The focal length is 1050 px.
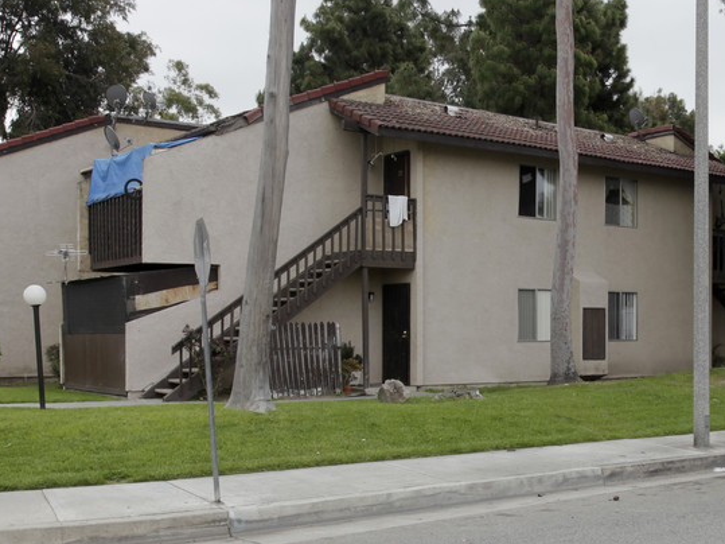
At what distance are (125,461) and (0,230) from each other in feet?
48.0

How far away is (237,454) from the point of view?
40.1 ft

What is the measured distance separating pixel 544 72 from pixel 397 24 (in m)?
11.9

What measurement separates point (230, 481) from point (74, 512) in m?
1.91

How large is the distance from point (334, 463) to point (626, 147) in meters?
17.5

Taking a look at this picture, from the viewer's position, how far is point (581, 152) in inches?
948

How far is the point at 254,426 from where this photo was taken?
13714 mm

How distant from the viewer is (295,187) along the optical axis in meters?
22.4

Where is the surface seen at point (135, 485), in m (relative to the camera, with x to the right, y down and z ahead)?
(-2.15, 2.06, 10.95)

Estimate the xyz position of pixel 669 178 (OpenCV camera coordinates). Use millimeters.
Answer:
(7941, -2411, 26411)

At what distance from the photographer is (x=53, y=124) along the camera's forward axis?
40483 mm

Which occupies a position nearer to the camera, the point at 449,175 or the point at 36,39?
the point at 449,175

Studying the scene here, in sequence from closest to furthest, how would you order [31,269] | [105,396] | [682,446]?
1. [682,446]
2. [105,396]
3. [31,269]

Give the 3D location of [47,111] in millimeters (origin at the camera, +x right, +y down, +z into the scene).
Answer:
(-11140, -5869, 40358)

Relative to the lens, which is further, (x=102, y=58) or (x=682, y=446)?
(x=102, y=58)

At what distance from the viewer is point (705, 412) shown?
12.8m

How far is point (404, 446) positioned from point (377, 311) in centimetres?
1091

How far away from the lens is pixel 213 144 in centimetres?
2178

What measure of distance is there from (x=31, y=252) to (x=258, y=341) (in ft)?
38.4

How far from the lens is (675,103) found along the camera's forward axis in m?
50.7

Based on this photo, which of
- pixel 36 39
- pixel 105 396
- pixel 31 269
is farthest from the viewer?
pixel 36 39

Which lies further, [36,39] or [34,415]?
[36,39]

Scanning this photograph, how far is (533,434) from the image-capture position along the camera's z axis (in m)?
13.7
